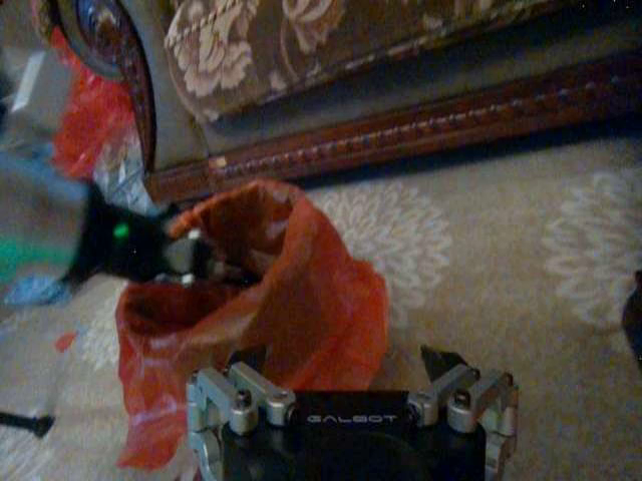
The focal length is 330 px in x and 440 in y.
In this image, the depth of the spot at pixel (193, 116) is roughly 877 millimeters.
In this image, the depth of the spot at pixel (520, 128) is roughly 674 millimeters.
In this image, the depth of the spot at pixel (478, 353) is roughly 492 millimeters.
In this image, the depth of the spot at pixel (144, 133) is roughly 931 millimeters.
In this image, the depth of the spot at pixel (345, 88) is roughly 745 millimeters.
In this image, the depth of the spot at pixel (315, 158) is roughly 835 millimeters.
